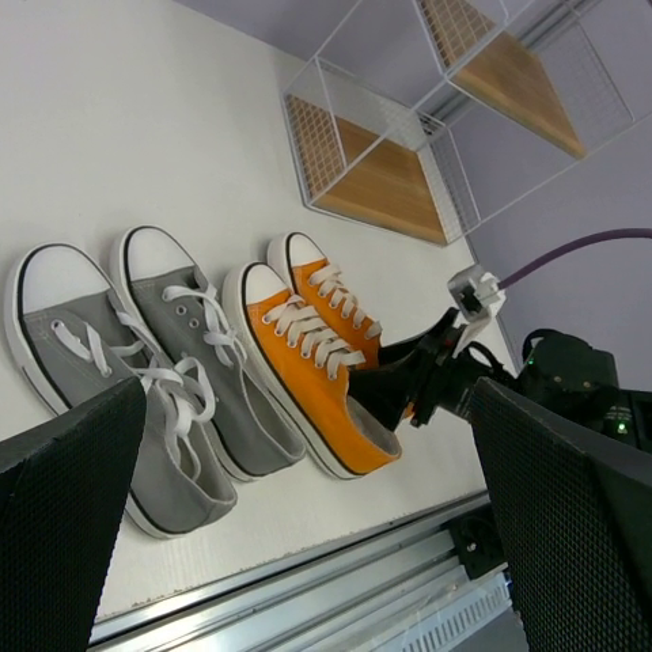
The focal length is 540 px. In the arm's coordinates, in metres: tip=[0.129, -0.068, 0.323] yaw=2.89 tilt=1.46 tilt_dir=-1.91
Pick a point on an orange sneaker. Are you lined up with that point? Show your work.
Orange sneaker: at (298, 356)
Where the gripper would land if it went straight down: (28, 546)
Error right in the image ≈ 0.184 m
Error up in the image ≈ 0.184 m
Image right, in the arm's axes = (cos(yaw), sin(yaw)) = (cos(2.89), sin(2.89)) = (-0.969, 0.249)
Image up, in the arm's axes = (-sin(yaw), cos(yaw)) = (-0.249, -0.969)
Move = error right * image right + error up * image up = 0.184 * (-0.969, 0.249) + 0.184 * (-0.249, -0.969) = (-0.224, -0.132) m
Target = tip + move = (0.129, -0.068) + (-0.224, -0.132) = (-0.095, -0.200) m
Length of the move = sqrt((-0.224)^2 + (-0.132)^2) = 0.260 m
Lined up (within 0.02 m)? 0.260 >= 0.02, so no
